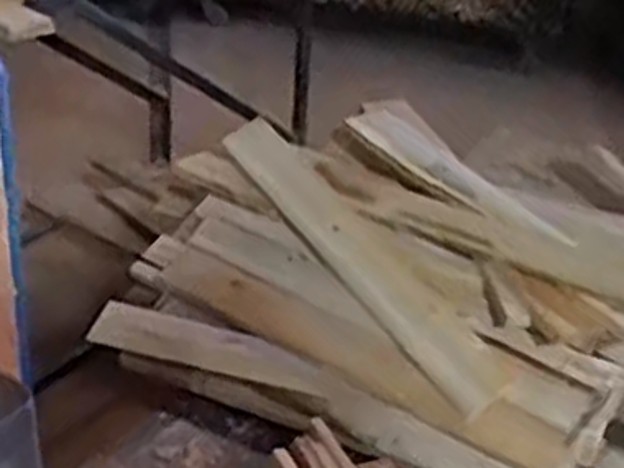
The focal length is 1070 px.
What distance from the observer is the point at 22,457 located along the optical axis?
29.01 inches

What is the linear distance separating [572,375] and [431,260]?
208mm

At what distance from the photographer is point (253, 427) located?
1.115m

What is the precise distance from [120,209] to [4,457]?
1560 mm

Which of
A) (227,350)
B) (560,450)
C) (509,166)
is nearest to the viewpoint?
(560,450)

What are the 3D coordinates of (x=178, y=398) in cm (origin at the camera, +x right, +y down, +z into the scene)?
(-14.5, 17.8, 115.2)

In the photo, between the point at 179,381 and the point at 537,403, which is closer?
the point at 537,403

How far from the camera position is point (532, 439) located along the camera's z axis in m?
1.025

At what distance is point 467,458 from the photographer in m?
1.033

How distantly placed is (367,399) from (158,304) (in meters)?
0.291

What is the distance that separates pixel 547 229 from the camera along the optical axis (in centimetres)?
117.3

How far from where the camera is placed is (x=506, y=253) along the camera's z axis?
1.150m

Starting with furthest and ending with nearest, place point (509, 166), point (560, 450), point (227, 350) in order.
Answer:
point (509, 166) → point (227, 350) → point (560, 450)

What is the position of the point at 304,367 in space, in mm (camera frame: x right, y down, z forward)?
(-8, 140, 1120)

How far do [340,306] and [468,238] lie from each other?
0.162 meters

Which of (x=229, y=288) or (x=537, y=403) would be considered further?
(x=229, y=288)

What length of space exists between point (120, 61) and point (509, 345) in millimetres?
1431

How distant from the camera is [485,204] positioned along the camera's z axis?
121.5 cm

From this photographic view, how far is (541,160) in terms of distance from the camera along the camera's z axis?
160.0cm

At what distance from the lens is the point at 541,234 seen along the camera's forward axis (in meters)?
1.158

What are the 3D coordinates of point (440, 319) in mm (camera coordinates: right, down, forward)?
(137, 90, 1126)

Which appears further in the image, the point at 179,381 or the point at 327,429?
the point at 179,381

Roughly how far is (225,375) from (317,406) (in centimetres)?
10.9
